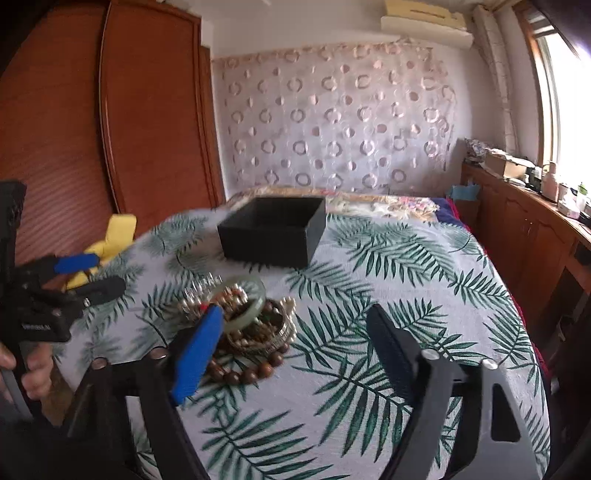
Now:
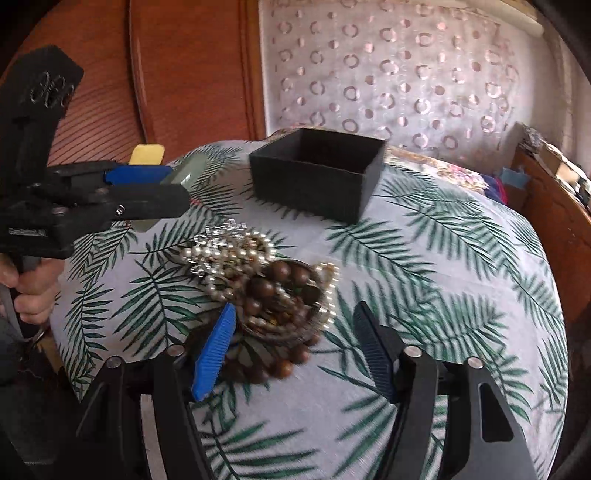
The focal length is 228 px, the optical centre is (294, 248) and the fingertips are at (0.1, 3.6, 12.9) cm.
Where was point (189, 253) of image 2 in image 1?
[183, 305]
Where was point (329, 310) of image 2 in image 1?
[292, 328]
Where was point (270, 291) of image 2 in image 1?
[248, 322]
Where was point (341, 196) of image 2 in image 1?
[291, 249]
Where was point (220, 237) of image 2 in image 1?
[204, 291]
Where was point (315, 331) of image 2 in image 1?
[283, 341]
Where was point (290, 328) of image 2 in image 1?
[265, 343]
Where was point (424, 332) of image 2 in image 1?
[367, 332]
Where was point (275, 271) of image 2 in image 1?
[249, 308]
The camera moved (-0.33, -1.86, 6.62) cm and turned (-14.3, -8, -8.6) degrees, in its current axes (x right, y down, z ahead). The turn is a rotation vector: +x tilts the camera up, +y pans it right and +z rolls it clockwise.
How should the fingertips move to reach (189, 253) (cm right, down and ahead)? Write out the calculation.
Match in image 1: (183, 305)
Lens distortion: too large to triangulate
Depth: about 16.9 cm
Right of the camera: about -8.4 cm
Down from the camera: about 0.3 cm
From the fingertips = (right, down, depth) - fingertips = (-8.4, 0.3, 16.9) - (0.1, 3.6, 12.9) = (-8.5, -3.3, 4.0) cm
If I closed now, would that point be between the fingertips? no
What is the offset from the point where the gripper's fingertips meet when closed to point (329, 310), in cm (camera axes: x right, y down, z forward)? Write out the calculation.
Match in image 1: (292, 328)
Lens distortion: small
Corrected for the turn = (292, 328) rotated by (14.3, 8, 8.6) degrees = (316, 270)
Parallax in y = 270 - 310 = -40 px
Pixels from centre = 270 - 248 = 22 px
Depth = (focal length * move down - pixels from centre * move ahead) / parallax = (228 * (-1.86) - 22 * 6.62) / (-40) = (-424.08 - 145.64) / (-40) = -569.72 / (-40) = 14.2 cm
Right of the camera: about 2.3 cm
Down from the camera: about 4.0 cm
From the fingertips = (right, down, depth) - fingertips = (2.3, 4.0, 14.2) - (0.1, 3.6, 12.9) = (2.2, 0.4, 1.3) cm
If I closed now, would that point be between the fingertips? maybe
